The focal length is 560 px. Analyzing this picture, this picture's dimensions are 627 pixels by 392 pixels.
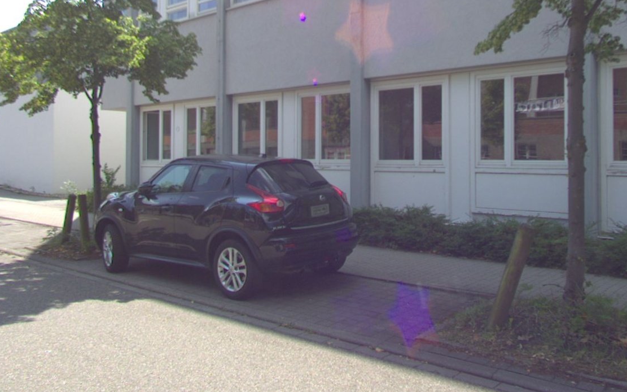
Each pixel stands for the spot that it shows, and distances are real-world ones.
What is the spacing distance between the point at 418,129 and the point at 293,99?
122 inches

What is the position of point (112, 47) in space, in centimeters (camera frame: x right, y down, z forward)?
(-325, -235, 902)

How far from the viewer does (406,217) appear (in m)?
9.39

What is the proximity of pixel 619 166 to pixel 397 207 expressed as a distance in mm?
4285

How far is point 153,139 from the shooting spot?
60.9 ft

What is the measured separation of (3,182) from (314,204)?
949 inches

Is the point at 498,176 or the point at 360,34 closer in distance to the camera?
the point at 498,176

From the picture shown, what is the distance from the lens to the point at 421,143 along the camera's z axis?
13174 mm

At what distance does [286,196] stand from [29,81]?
696 centimetres

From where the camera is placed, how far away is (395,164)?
12841 millimetres

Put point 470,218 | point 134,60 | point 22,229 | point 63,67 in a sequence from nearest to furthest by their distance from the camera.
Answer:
1. point 134,60
2. point 63,67
3. point 470,218
4. point 22,229

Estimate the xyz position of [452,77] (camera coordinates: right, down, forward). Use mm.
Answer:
(2697, -2217, 10696)

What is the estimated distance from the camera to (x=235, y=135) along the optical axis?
49.3 ft

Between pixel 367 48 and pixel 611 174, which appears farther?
pixel 367 48

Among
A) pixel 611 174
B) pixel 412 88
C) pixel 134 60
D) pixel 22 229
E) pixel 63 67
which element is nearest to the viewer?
pixel 134 60

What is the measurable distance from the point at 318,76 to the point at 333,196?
22.2ft

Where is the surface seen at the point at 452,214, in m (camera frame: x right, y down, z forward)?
(2.69, 0.34, 10.87)

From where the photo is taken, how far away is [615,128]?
8.89 m

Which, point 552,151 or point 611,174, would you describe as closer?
point 611,174

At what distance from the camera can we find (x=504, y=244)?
8012 millimetres

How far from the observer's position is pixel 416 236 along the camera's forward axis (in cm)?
891

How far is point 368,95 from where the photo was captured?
1198 cm

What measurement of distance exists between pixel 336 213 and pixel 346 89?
21.1 feet
